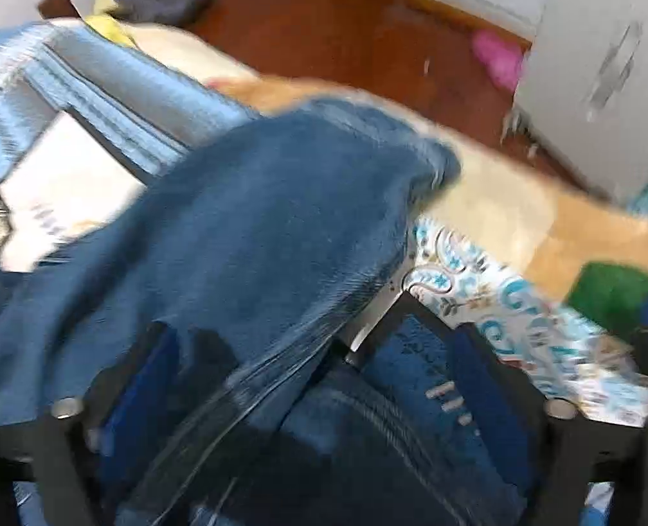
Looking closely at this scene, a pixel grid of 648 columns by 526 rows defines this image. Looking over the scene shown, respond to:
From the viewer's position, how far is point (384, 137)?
181 millimetres

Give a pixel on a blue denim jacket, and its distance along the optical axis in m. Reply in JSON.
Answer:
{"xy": [260, 246], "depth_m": 0.145}

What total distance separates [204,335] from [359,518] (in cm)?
8.9

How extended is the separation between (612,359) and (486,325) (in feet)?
0.228

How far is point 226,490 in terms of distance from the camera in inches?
4.97

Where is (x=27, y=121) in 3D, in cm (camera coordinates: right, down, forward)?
(-26.8, -12.1, 26.5)

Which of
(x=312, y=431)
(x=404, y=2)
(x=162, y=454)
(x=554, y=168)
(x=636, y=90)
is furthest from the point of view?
(x=404, y=2)

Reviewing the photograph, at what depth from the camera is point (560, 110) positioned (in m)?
0.670

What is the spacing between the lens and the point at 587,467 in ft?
0.181

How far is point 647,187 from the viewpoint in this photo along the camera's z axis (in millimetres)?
607

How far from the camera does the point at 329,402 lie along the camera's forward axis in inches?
5.66

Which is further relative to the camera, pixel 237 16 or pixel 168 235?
pixel 237 16

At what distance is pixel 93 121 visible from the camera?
253 millimetres

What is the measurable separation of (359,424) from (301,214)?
0.274 feet

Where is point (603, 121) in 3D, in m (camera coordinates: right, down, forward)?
(0.543, -0.254, 0.581)

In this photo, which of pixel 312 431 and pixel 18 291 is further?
pixel 18 291

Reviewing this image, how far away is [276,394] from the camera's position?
5.34 inches

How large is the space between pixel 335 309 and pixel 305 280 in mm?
15
